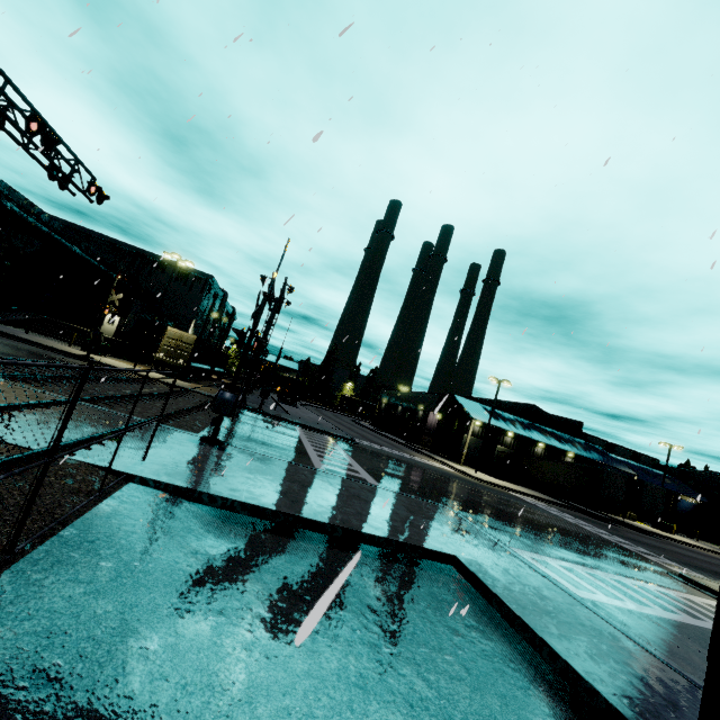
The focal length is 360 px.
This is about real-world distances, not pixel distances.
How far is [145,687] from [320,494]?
6.62 metres

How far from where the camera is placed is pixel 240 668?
369 cm

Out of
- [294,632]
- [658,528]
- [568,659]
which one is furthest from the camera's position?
[658,528]

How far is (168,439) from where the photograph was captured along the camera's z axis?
10.1 m

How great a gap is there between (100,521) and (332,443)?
19.3 m

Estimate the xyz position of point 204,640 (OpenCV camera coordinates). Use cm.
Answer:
(-164, 295, 378)

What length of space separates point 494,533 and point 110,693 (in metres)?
12.7

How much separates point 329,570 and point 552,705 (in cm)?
366

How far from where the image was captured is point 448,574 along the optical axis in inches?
324

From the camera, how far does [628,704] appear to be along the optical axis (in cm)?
454

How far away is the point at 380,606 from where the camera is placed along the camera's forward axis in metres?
5.88

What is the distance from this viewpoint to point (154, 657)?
3.33 meters

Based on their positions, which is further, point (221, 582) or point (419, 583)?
point (419, 583)

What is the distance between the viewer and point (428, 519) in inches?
424

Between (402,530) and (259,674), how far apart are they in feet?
18.1

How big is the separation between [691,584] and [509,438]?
33026mm

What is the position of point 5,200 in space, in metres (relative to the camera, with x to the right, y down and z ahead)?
(-27.87, -12.50, 28.27)

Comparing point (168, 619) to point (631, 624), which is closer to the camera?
point (168, 619)

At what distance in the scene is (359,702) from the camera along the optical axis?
12.5 feet

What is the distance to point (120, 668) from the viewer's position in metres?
3.07

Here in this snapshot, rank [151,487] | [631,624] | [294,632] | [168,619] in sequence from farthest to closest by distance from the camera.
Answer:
[631,624] → [151,487] → [294,632] → [168,619]

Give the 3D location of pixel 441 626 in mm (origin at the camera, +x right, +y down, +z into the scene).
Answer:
(1336, 4359, 5898)

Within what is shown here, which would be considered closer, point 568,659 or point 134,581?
point 134,581
